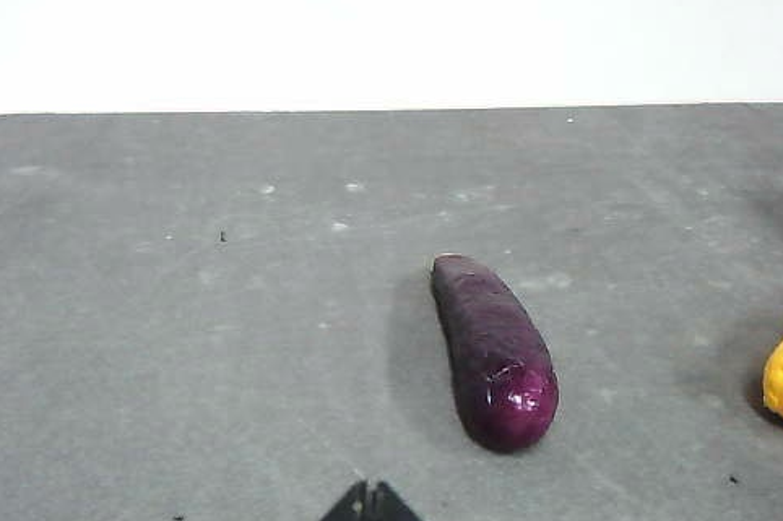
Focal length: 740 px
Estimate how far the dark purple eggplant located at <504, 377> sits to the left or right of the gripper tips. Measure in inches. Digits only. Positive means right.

+2.1

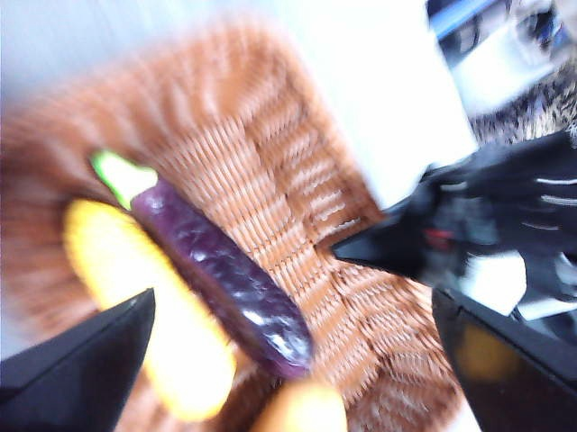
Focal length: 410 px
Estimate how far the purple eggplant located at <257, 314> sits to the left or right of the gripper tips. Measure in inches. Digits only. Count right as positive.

-0.9

